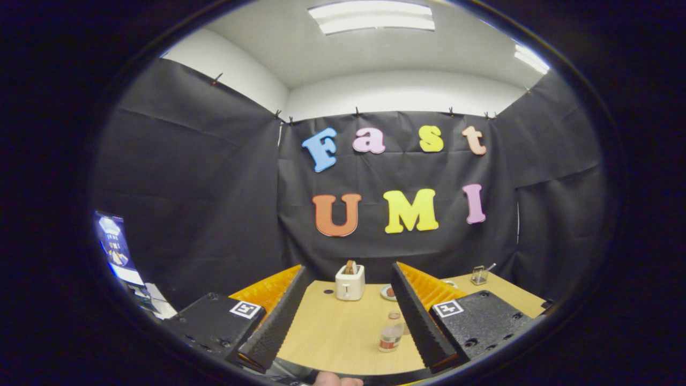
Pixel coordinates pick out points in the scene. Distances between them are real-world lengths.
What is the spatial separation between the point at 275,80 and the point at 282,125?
1256 millimetres

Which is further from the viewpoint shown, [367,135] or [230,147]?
[367,135]

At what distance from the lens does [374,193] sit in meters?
1.127

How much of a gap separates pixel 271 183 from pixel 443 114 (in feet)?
4.984

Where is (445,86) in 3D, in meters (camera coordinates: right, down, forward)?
(1.231, -1.636, 1.482)

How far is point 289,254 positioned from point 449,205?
1140 millimetres

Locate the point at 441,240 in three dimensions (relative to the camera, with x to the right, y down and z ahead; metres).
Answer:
(0.614, 0.309, 1.002)

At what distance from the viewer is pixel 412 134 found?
46.35 inches

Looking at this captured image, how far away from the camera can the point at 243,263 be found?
0.815 m

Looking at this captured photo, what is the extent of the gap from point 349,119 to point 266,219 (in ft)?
3.475

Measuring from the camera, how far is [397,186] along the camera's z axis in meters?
1.120

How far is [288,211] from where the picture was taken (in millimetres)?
1125

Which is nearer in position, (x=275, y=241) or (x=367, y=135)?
(x=275, y=241)

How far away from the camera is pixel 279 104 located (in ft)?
5.944

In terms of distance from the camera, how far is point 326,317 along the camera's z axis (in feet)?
1.936

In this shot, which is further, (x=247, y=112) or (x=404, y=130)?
(x=404, y=130)

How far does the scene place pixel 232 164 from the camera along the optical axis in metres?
0.852

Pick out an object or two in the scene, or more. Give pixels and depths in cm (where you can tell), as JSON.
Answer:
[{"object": "bottle", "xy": [392, 332]}, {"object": "white toaster", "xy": [350, 282], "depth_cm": 73.6}, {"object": "small plate", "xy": [388, 292], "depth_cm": 75.8}, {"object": "table", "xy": [332, 335]}, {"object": "small glass container", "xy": [479, 275]}]
